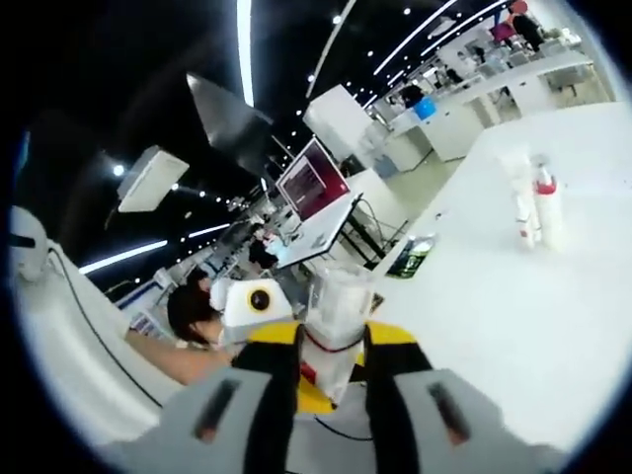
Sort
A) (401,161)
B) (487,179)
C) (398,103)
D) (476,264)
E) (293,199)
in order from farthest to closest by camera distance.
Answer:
(398,103) → (401,161) → (293,199) → (487,179) → (476,264)

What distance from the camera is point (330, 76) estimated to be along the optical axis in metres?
3.76

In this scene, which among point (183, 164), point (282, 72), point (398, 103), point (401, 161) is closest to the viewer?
point (183, 164)

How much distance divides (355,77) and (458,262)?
5.78m

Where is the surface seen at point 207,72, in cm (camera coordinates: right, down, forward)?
(-142.0, -184.5, 155.0)

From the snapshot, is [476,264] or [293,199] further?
[293,199]

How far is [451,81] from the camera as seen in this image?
3302mm

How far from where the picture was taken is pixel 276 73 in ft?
8.57

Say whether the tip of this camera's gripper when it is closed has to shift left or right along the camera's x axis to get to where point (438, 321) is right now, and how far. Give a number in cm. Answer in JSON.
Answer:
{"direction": "right", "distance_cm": 18.8}

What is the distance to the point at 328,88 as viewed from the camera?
4.26m

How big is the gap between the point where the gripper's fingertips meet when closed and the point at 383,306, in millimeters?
376

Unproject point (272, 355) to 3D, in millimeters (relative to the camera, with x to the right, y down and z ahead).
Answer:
(-23, 50, 70)

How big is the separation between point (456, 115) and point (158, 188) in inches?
161.46

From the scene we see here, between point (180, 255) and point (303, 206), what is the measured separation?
5978 mm

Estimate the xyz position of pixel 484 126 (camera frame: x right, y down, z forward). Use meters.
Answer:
(2.045, -1.385, 1.917)

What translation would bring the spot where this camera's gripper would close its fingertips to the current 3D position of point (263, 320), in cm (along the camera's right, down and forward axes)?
(-7.9, 3.5, 6.0)

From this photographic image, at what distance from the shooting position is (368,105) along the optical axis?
4.82 meters

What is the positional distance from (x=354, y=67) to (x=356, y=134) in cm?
182.6

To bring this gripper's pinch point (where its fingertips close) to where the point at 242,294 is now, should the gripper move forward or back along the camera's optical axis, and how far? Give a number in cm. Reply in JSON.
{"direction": "forward", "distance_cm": 5.9}

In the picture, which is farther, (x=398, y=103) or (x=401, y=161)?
(x=398, y=103)

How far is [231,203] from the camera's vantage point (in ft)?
17.13

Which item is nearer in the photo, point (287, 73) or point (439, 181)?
point (439, 181)

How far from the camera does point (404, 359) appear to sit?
7.1cm

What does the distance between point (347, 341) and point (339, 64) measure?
16.266ft

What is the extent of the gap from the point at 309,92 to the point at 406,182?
297.9cm

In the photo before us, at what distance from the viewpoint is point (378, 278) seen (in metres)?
0.57

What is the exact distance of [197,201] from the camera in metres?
4.24
